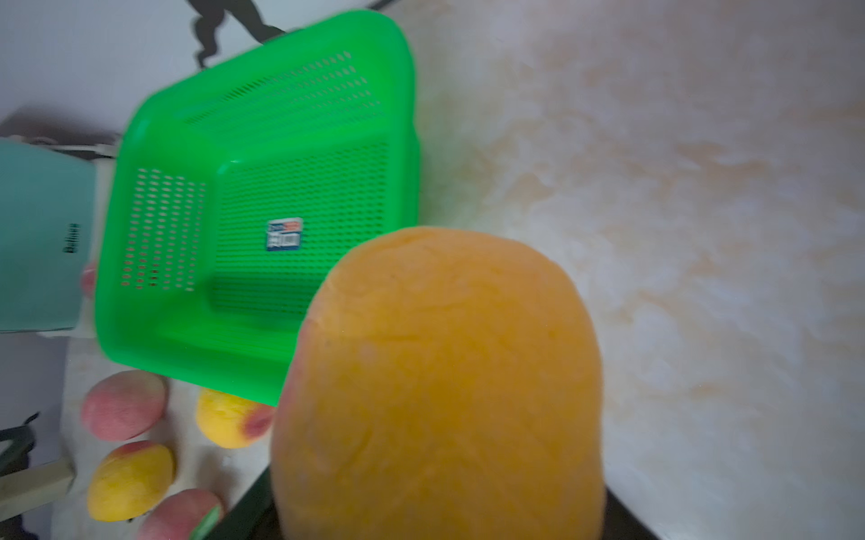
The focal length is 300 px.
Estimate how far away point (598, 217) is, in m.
0.221
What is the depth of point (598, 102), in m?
0.229
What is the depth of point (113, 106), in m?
0.472
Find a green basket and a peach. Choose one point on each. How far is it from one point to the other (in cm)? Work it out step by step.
Green basket: at (268, 158), depth ≈ 37.3 cm
Peach: at (124, 403), depth ≈ 37.1 cm
Offset across the image ≈ 33.2 cm
Depth offset = 37.3 - 37.1 = 0.2 cm
Distance = sqrt(offset across the image^2 + depth offset^2) = sqrt(33.2^2 + 0.2^2) = 33.2 cm
